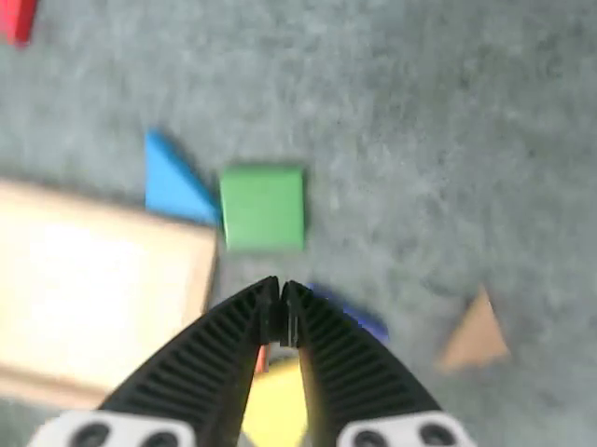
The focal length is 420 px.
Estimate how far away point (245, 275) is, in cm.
20.4
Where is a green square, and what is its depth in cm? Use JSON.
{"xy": [262, 196], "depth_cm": 18.1}
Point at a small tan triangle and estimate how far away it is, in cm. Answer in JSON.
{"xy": [476, 344], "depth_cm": 20.4}
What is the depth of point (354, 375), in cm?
9.1
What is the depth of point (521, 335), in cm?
21.2
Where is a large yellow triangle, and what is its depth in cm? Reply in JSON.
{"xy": [274, 423], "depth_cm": 22.7}
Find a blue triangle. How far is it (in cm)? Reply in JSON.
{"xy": [174, 193], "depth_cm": 18.2}
